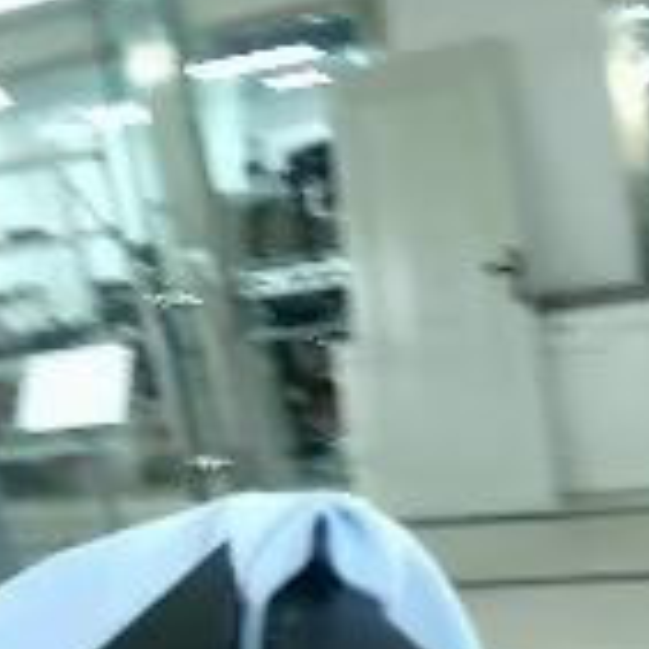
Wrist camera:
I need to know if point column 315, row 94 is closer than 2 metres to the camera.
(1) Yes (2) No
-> (2)
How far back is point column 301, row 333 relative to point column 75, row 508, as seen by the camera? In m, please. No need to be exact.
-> 0.6 metres.
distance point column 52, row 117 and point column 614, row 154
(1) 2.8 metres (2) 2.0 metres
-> (2)
